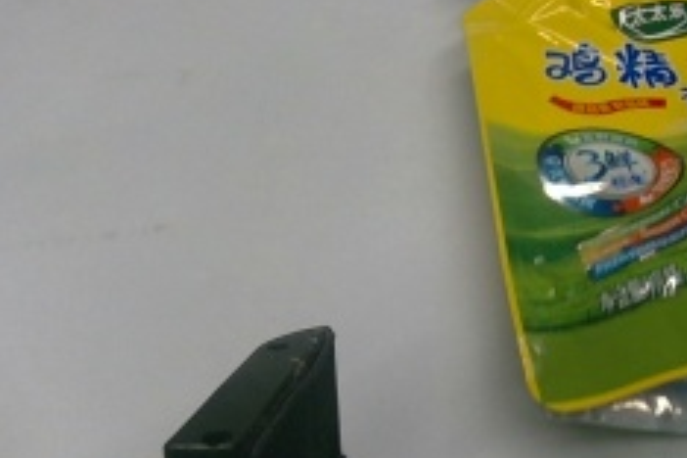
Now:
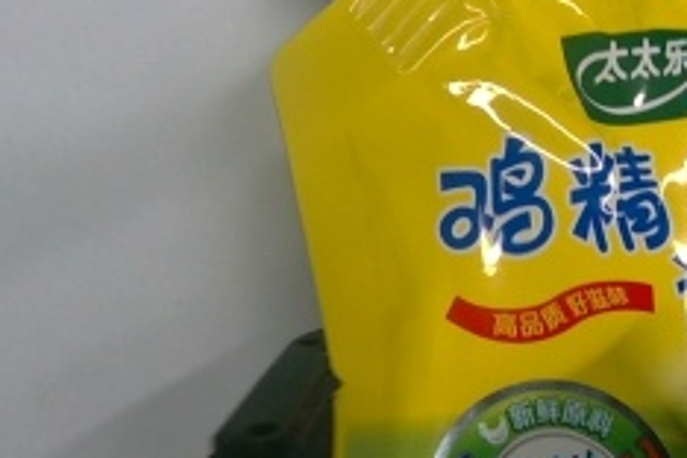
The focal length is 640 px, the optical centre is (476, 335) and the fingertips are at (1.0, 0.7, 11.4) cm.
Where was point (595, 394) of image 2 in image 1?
[629, 134]
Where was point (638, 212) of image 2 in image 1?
[658, 74]
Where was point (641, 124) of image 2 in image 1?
[659, 41]
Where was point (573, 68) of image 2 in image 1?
[617, 20]
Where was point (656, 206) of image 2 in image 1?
[668, 72]
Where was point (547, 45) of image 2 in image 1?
[599, 10]
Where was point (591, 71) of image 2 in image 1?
[627, 21]
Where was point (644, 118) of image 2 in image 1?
[660, 39]
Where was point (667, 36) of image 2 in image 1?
[671, 2]
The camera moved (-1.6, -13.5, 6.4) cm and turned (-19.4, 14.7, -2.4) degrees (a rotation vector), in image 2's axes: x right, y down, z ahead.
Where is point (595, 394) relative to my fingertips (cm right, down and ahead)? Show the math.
In image 1: (629, 134)
Lens distortion: small
With the camera's turn undone = (629, 134) rotated by (19.4, -14.7, 2.4) degrees = (487, -128)
Parallax in y = -128 − 394 = -522 px
Pixels from centre = -128 − 335 = -463 px
Depth = (focal length × move down − pixels from centre × move ahead) / parallax = (640 × (-13.5) − (-463) × 6.4) / (-522) = (-8640 − (-2963.2)) / (-522) = -5676.8 / (-522) = 10.9 cm
Right of the camera = (x − centre x) × depth / focal length = (595 − 476) × 10.9 / 640 = 2.0 cm
Down from the camera = (y − centre y) × depth / focal length = (394 − 335) × 10.9 / 640 = 1.0 cm
Offset = (right, down, depth) − fingertips = (2.0, 1.0, 10.9) − (1.0, 0.7, 11.4) = (1.0, 0.3, -0.5) cm
Between the fingers? yes
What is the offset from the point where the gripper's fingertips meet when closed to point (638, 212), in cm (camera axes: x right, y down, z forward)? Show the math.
In image 1: (658, 74)
Lens distortion: small
With the camera's turn undone = (658, 74) rotated by (19.4, -14.7, 2.4) degrees = (526, -205)
Parallax in y = -205 − 212 = -417 px
Pixels from centre = -205 − 335 = -540 px
Depth = (focal length × move down − pixels from centre × move ahead) / parallax = (640 × (-13.5) − (-540) × 6.4) / (-417) = (-8640 − (-3456)) / (-417) = -5184 / (-417) = 12.4 cm
Right of the camera = (x − centre x) × depth / focal length = (638 − 476) × 12.4 / 640 = 3.1 cm
Down from the camera = (y − centre y) × depth / focal length = (212 − 335) × 12.4 / 640 = -2.4 cm
Offset = (right, down, depth) − fingertips = (3.1, -2.4, 12.4) − (1.0, 0.7, 11.4) = (2.1, -3.1, 1.0) cm
Between the fingers? no
